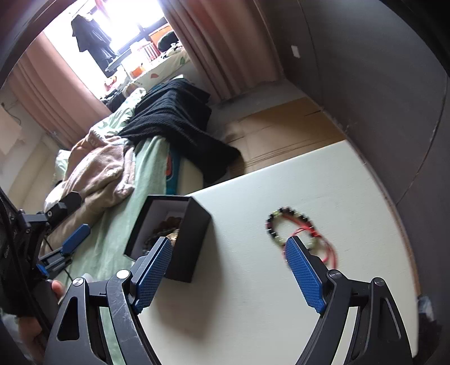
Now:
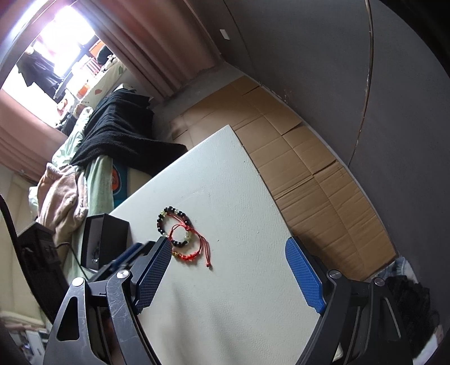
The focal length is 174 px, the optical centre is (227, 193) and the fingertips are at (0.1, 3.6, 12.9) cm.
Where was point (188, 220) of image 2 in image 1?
[313, 225]
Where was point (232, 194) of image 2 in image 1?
[359, 207]
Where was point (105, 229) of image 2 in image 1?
[188, 215]
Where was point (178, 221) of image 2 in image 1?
[299, 224]
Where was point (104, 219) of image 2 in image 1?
[188, 203]
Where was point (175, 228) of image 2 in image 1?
[299, 232]
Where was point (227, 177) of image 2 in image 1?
[352, 189]
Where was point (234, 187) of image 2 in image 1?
[361, 200]
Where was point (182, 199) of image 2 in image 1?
[303, 202]
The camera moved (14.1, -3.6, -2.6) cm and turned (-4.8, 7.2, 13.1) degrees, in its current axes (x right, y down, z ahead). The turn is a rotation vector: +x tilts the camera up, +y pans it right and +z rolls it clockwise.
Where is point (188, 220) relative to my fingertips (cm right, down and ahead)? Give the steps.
In image 1: (313, 225)
Lens distortion: too large to triangulate
Depth by eye: about 23.7 cm
Right of the camera = (x - centre x) * depth / focal length = (188 - 227) * 23.7 / 174 = -5.3 cm
Down from the camera = (y - centre y) * depth / focal length = (220 - 193) * 23.7 / 174 = 3.7 cm
From the fingertips = (right, down, depth) - fingertips = (-5.3, 3.7, 23.7) - (0.1, 3.6, 12.9) = (-5.4, 0.1, 10.8) cm
Is that point where the fingertips would close? no
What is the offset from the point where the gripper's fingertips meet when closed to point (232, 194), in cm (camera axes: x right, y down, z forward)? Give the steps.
In image 1: (359, 207)
Lens distortion: too large to triangulate
Depth by eye: about 22.2 cm
Right of the camera = (x - centre x) * depth / focal length = (232 - 227) * 22.2 / 174 = 0.6 cm
Down from the camera = (y - centre y) * depth / focal length = (194 - 193) * 22.2 / 174 = 0.1 cm
From the fingertips = (right, down, depth) - fingertips = (0.6, 0.1, 22.2) - (0.1, 3.6, 12.9) = (0.5, -3.5, 9.3) cm
Is that point where the fingertips would close? no
